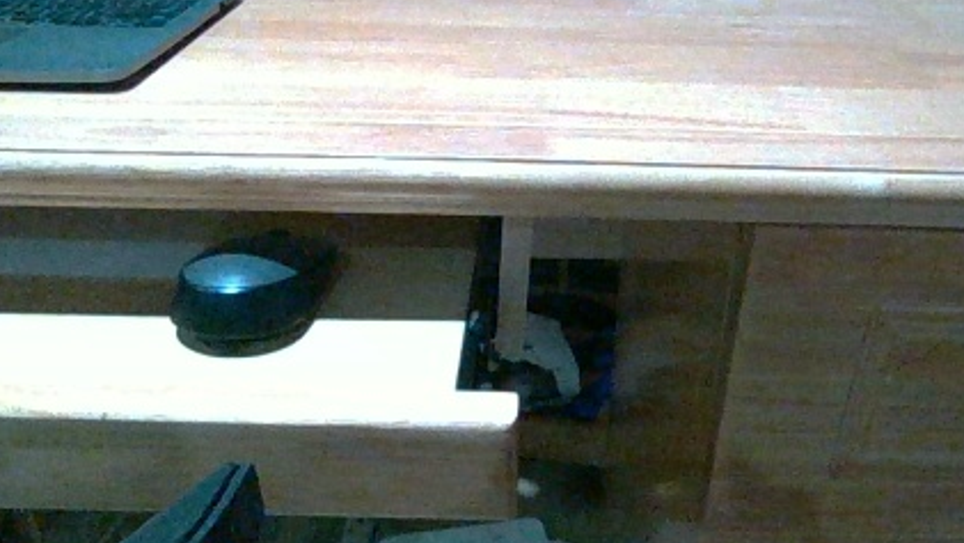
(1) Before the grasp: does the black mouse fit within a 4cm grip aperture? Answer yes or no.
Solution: no
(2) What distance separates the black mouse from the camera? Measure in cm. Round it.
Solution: About 33cm from the camera.
